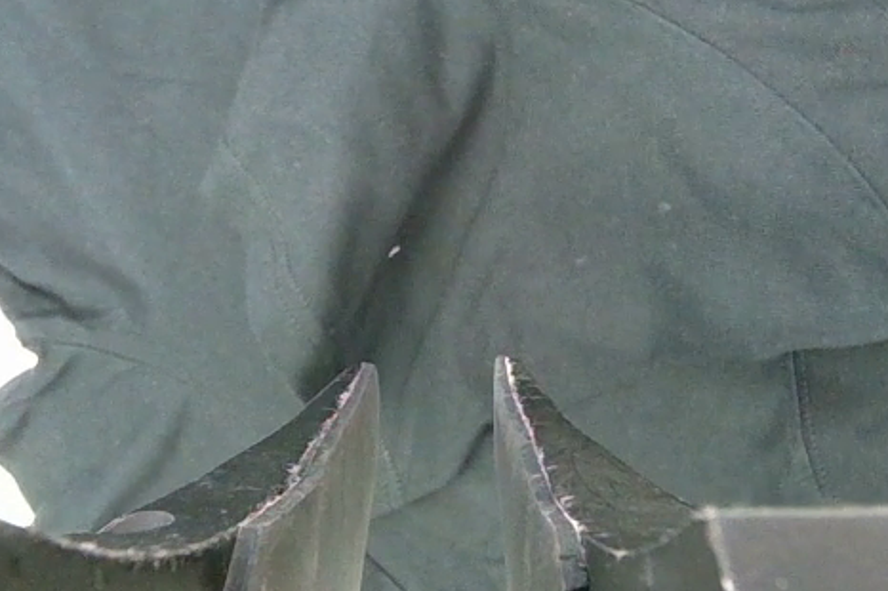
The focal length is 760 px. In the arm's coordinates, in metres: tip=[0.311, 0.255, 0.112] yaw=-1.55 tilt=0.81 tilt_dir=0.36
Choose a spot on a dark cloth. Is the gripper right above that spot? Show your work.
Dark cloth: pixel (675, 111)
Where the gripper would land: (534, 312)
Gap right in the image: about 0.040 m
Gap up in the image: about 0.056 m
Image right, in the arm's axes = (cos(yaw), sin(yaw)) = (cos(-1.55), sin(-1.55)) = (0.021, -1.000)
Image up, in the arm's axes = (-sin(yaw), cos(yaw)) = (1.000, 0.021)
Move = gap right * image right + gap up * image up = 0.040 * (0.021, -1.000) + 0.056 * (1.000, 0.021) = (0.057, -0.039) m
Goal = tip + move = (0.311, 0.255) + (0.057, -0.039) = (0.368, 0.216) m
Distance to move = sqrt(0.057^2 + (-0.039)^2) = 0.069 m
Lined up (within 0.02 m)? 0.069 >= 0.02, so no
